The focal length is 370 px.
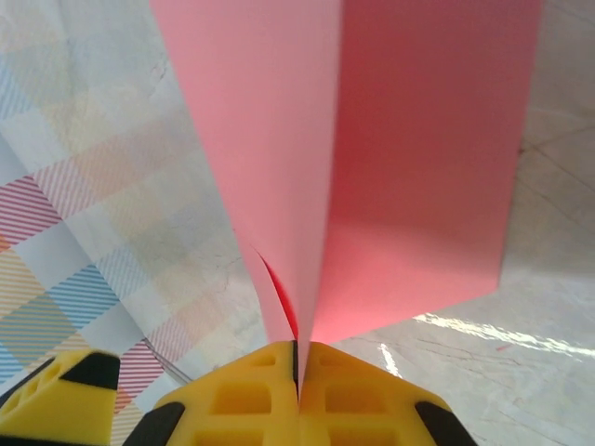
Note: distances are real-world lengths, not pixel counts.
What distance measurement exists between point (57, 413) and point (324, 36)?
0.699 ft

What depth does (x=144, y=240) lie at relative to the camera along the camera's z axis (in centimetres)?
29.5

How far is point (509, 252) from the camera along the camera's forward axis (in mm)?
84

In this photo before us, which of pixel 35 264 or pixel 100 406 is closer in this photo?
pixel 100 406

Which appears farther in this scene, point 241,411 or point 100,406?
point 100,406

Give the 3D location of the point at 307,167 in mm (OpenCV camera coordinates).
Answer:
(4, -17, 112)

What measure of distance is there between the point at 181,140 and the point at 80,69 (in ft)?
0.284

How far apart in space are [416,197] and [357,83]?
0.031 metres

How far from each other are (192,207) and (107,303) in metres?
0.558

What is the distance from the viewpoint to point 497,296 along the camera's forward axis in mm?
93

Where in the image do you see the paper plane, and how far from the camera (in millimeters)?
(418, 139), 81 millimeters

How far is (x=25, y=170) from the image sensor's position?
57.3 centimetres

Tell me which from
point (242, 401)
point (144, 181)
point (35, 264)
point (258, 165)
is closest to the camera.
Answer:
point (242, 401)

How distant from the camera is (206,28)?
0.111 meters

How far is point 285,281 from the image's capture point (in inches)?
6.50

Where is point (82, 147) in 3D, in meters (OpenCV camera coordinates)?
(-0.158, -0.058, 0.272)

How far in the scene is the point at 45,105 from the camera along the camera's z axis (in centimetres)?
28.0

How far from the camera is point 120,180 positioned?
0.252 metres
